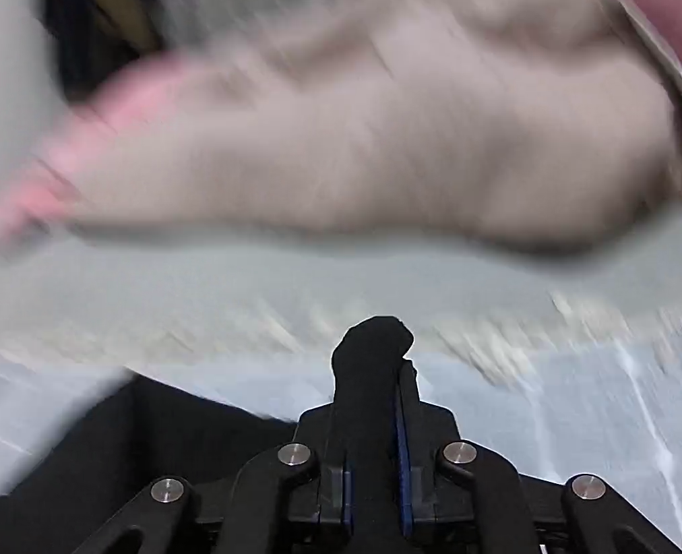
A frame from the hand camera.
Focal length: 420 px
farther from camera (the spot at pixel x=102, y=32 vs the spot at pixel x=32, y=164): the spot at pixel x=102, y=32
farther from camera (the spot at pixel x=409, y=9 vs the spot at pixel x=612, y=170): the spot at pixel x=409, y=9
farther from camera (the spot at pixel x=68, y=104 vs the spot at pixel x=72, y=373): the spot at pixel x=68, y=104
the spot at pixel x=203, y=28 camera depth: 58 inches
